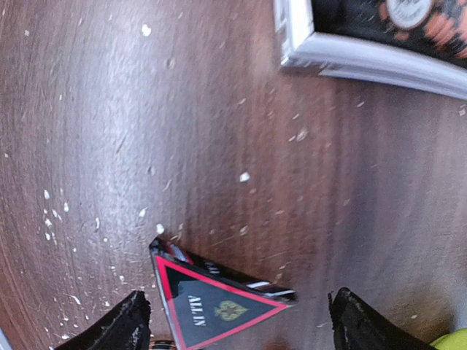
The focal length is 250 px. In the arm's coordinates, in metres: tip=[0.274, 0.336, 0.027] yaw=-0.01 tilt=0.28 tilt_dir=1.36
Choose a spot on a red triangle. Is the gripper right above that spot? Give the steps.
Red triangle: at (163, 264)
Spot straight below the gripper: (240, 300)
Gap right in the picture ≈ -0.031 m
Gap up in the picture ≈ 0.019 m
Picture right, in the arm's axes = (cos(yaw), sin(yaw)) = (cos(-0.01), sin(-0.01)) = (1.000, -0.010)
Picture up, in the arm's axes = (-sin(yaw), cos(yaw)) = (0.010, 1.000)
Move = gap right × picture right + gap up × picture up = -0.031 × (1.000, -0.010) + 0.019 × (0.010, 1.000) = (-0.031, 0.019) m
Target = tip + move = (0.274, 0.336) + (-0.031, 0.019) = (0.243, 0.355) m
Distance to move = √((-0.031)² + 0.019²) = 0.036 m
Lined up (within 0.02 m)? 0.036 ≥ 0.02, so no
